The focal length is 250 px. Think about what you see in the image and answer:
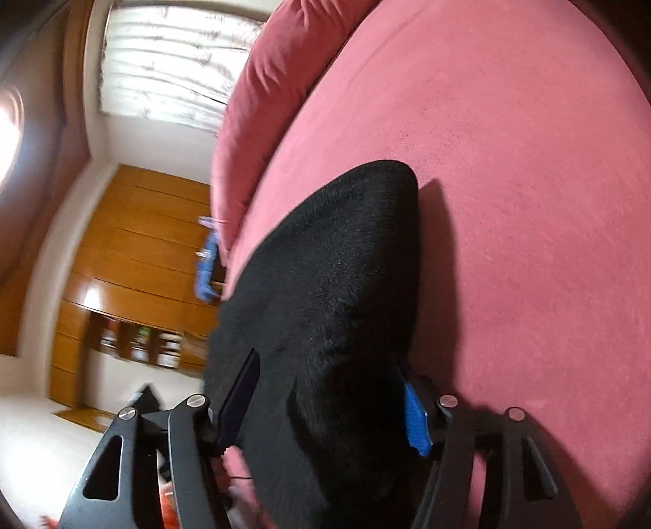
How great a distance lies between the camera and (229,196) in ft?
2.457

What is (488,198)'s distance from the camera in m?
0.116

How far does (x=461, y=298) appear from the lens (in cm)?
12.5

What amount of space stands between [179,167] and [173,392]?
3462 millimetres

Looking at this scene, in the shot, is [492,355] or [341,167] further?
[341,167]

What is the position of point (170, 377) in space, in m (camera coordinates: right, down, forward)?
(-2.269, 1.418, 3.144)

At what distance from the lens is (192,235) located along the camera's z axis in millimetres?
3324

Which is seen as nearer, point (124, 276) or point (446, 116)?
point (446, 116)

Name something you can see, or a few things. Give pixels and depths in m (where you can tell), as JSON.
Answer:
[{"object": "black cloth", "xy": [326, 285]}, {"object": "wooden wardrobe", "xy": [134, 252], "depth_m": 2.849}]

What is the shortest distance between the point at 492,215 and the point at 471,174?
0.035 m

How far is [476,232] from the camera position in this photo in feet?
0.400

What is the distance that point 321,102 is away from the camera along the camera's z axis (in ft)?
1.412

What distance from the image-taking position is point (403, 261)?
0.133 meters

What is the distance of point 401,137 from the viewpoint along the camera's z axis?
0.195 metres

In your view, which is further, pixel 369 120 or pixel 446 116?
pixel 369 120

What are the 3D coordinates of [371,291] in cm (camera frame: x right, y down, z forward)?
(2.6, 0.4, 12.3)

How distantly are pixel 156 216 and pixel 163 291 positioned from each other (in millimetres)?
1176

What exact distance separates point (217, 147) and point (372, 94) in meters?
0.574
